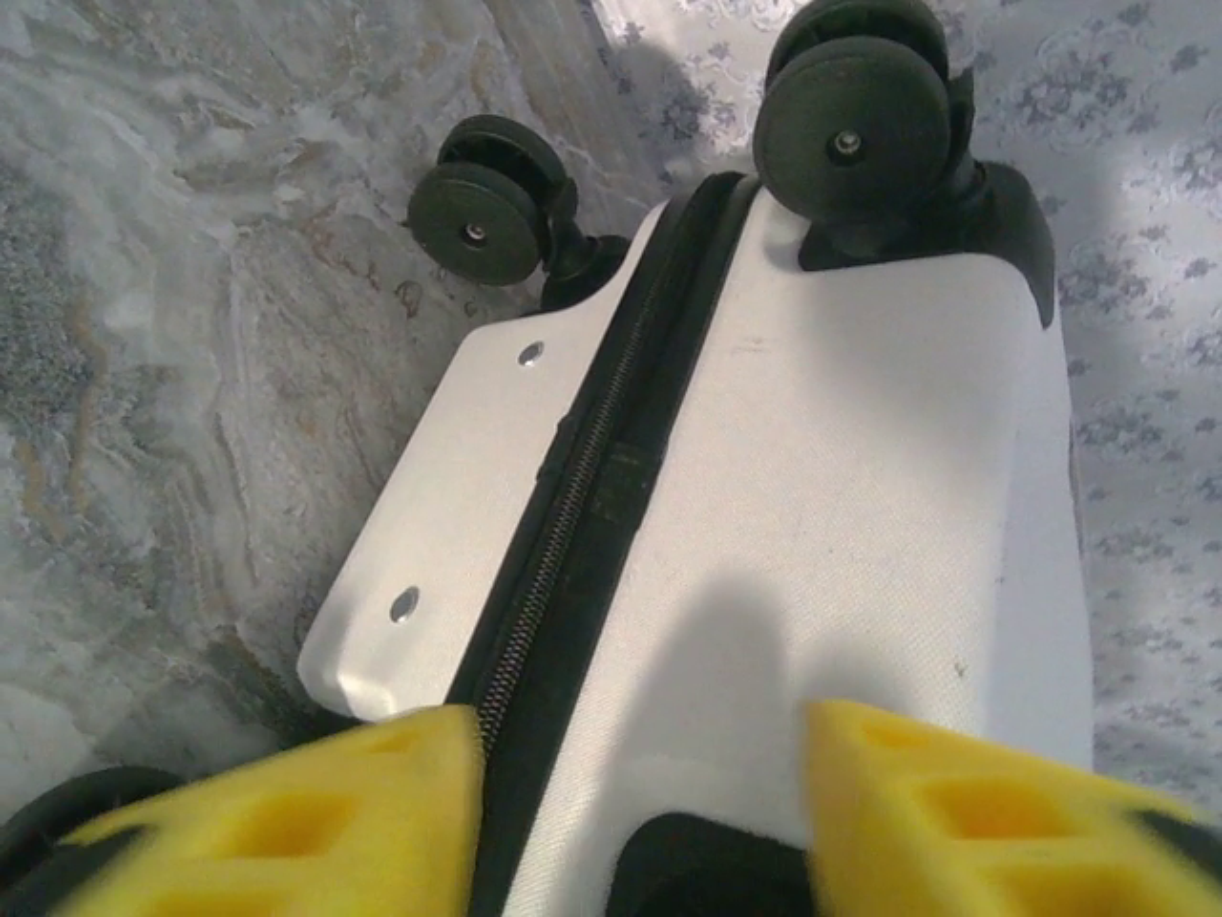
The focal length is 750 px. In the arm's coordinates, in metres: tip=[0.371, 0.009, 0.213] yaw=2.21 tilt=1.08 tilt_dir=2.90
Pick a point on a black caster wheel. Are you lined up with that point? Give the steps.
Black caster wheel: at (86, 797)
Spot straight below the gripper: (47, 648)
Offset right in the image ~ 0.008 m
Offset up in the image ~ -0.038 m
Image right, in the arm's axes = (cos(yaw), sin(yaw)) = (cos(2.21), sin(2.21)) = (-0.597, 0.803)
Image up, in the arm's axes = (-sin(yaw), cos(yaw)) = (-0.803, -0.597)
Move = offset right * image right + offset up * image up = 0.008 * (-0.597, 0.803) + (-0.038) * (-0.803, -0.597) = (0.026, 0.029) m
New position = tip + move = (0.371, 0.009) + (0.026, 0.029) = (0.397, 0.038) m
Distance to move = sqrt(0.026**2 + 0.029**2) = 0.039 m
Lined up (within 0.02 m)? 0.039 >= 0.02, so no
